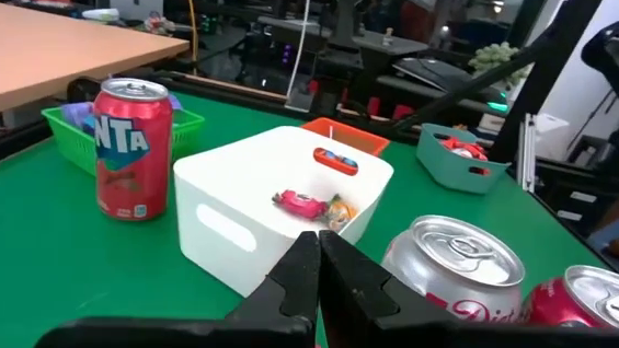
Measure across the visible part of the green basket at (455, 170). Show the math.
Real size ≈ 14.4 cm
Opposite edges: (416, 150), (505, 170)
Size in the image = √((505 - 416)² + (170 - 150)²) = 91 px
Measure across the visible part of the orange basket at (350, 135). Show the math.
Real size ≈ 11.4 cm
Opposite edges: (312, 121), (384, 148)
Size in the image = √((384 - 312)² + (148 - 121)²) = 77 px
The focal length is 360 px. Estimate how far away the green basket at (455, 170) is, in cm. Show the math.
Depth = focal length · real size / size in the image = 360 · 14.4 / 91 = 57.0 cm
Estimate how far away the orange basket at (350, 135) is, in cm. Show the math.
Depth = focal length · real size / size in the image = 360 · 11.4 / 77 = 53.3 cm
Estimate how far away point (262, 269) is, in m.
0.253
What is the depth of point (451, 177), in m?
0.540
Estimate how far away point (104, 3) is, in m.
2.221
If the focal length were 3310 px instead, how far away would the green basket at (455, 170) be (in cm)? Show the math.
Depth = focal length · real size / size in the image = 3310 · 14.4 / 91 = 523.8 cm
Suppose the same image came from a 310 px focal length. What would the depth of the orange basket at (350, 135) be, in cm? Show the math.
Depth = focal length · real size / size in the image = 310 · 11.4 / 77 = 45.9 cm
